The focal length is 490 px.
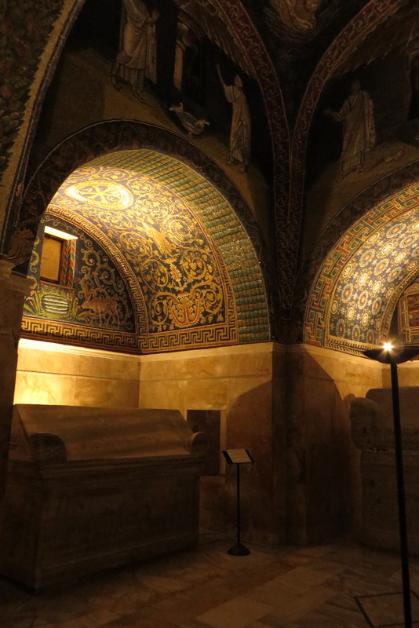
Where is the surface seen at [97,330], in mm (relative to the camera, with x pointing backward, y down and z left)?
(-7375, 252, 1671)

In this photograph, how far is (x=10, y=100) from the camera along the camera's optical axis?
154 inches

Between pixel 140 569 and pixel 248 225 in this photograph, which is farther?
pixel 248 225

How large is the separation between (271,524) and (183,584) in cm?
179

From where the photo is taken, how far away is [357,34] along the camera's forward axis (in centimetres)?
637

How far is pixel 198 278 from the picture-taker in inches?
279

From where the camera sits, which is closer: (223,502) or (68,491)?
(68,491)

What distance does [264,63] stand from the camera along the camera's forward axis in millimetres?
6500

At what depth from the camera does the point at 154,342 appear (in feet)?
25.3

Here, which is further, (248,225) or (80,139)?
(248,225)

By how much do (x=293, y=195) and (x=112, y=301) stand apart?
3.15 meters

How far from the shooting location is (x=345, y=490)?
22.9ft

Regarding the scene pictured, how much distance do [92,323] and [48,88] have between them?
3.71m

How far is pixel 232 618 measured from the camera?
12.9 ft

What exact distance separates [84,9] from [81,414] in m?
3.97

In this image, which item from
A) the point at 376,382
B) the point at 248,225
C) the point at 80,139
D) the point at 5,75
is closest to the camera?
the point at 5,75

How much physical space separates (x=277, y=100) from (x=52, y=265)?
387 centimetres

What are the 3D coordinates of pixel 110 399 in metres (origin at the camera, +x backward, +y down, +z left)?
(-7.39, 1.29, 1.49)

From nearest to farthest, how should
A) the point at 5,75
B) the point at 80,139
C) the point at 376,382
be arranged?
1. the point at 5,75
2. the point at 80,139
3. the point at 376,382

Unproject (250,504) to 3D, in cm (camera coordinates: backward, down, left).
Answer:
(-630, 243, -53)

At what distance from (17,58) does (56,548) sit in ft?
13.4

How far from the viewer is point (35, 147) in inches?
167

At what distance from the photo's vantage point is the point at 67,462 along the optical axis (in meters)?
4.42
